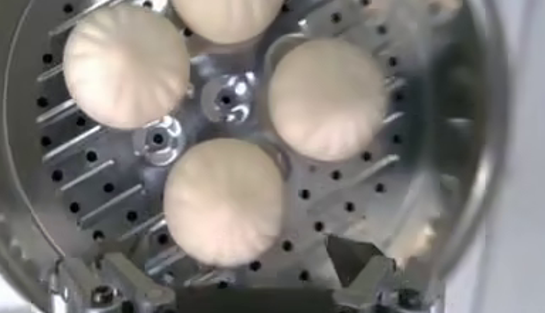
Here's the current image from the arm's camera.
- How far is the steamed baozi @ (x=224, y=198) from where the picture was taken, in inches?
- 10in
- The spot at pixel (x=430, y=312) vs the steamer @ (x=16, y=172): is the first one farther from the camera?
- No
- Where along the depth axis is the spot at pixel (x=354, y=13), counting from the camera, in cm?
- 32cm
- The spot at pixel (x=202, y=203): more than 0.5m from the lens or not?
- No
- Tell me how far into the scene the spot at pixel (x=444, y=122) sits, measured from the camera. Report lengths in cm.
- 31cm
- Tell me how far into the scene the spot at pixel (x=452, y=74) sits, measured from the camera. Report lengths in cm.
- 30cm
